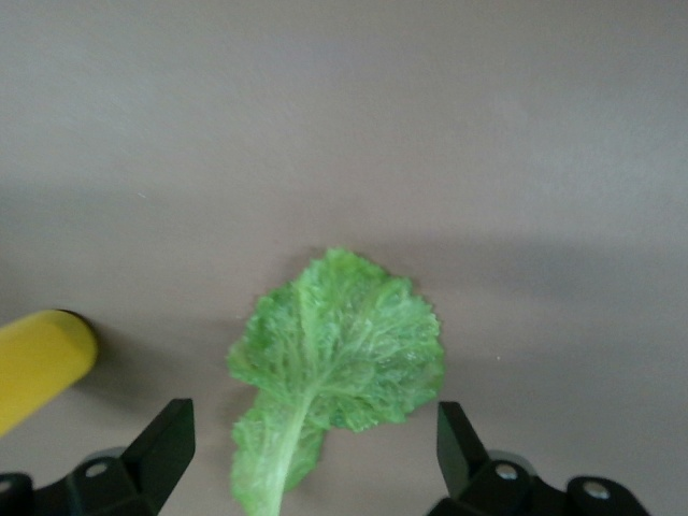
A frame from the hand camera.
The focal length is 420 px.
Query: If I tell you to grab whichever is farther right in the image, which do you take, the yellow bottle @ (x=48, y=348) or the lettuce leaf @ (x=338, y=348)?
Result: The lettuce leaf
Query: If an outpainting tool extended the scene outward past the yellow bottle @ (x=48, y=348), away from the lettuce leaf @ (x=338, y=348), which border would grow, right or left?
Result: Left
